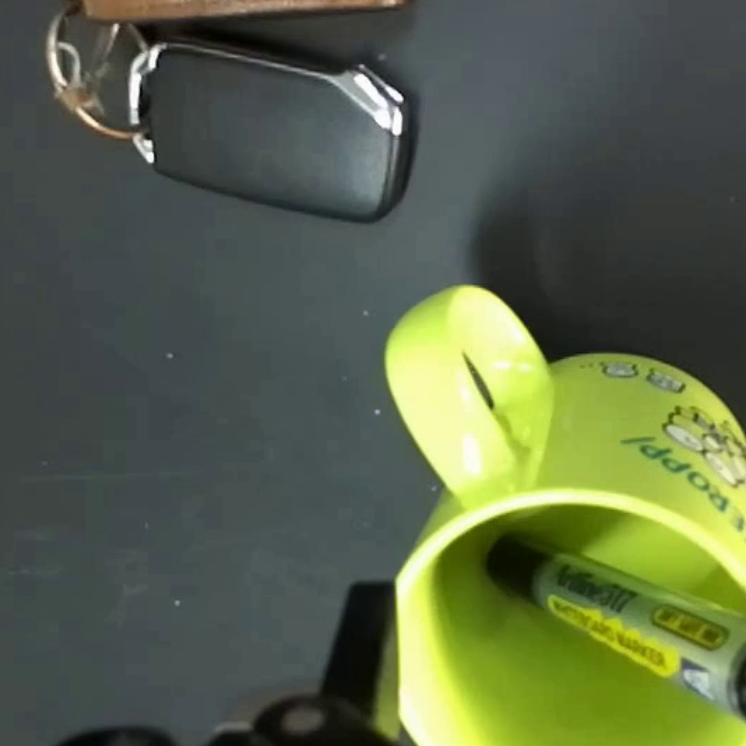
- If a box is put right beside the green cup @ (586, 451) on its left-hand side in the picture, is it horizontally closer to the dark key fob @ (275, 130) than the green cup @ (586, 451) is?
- yes
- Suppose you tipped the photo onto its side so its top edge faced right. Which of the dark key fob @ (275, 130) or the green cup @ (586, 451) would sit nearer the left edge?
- the green cup
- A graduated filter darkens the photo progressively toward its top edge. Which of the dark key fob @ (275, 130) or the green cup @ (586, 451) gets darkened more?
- the dark key fob
